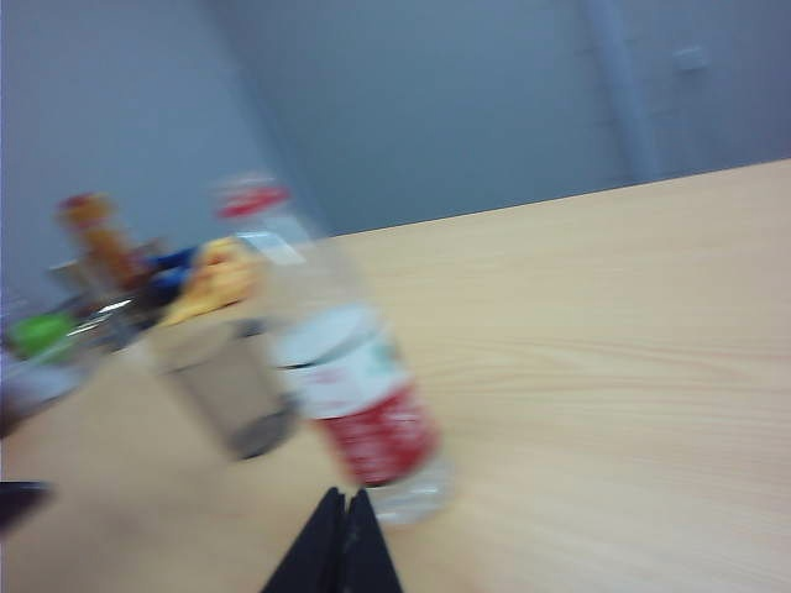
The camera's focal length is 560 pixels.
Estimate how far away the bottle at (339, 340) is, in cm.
32.5
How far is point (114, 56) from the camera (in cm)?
189.5
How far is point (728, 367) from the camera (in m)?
0.364
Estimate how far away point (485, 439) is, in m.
0.396
